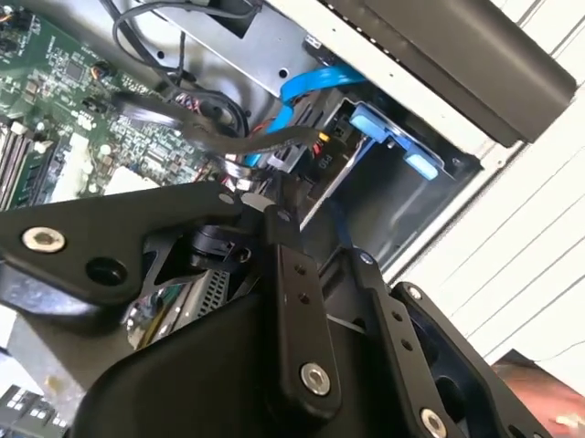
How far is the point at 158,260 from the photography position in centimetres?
9.1

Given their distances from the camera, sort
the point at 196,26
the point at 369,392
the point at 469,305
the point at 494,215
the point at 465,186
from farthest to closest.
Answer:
1. the point at 469,305
2. the point at 494,215
3. the point at 196,26
4. the point at 465,186
5. the point at 369,392

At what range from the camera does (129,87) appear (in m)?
0.289

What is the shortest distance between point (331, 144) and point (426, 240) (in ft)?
0.215

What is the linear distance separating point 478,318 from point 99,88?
43.4 centimetres

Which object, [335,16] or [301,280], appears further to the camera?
[335,16]

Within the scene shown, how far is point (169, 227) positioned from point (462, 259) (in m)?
0.346

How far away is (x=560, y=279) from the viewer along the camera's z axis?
372 millimetres

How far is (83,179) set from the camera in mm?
322

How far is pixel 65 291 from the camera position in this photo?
0.062 meters

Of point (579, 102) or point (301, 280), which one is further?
point (579, 102)

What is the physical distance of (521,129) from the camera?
148mm

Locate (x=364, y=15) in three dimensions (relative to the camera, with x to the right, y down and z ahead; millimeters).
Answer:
(27, -75, 134)

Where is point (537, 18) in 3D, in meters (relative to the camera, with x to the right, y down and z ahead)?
(0.187, -0.151, 0.271)

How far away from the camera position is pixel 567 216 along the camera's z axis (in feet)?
1.117

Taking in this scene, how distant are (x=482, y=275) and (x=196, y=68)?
1.109ft

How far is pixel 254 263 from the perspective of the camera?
112mm

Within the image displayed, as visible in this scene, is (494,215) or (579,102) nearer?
(579,102)

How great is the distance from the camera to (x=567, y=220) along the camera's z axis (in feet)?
1.121

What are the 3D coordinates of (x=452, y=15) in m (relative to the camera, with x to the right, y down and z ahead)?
(0.061, -0.076, 0.135)

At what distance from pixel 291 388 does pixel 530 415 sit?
0.206 feet

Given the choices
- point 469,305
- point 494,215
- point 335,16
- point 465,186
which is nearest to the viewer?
point 335,16

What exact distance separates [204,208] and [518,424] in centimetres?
9.2
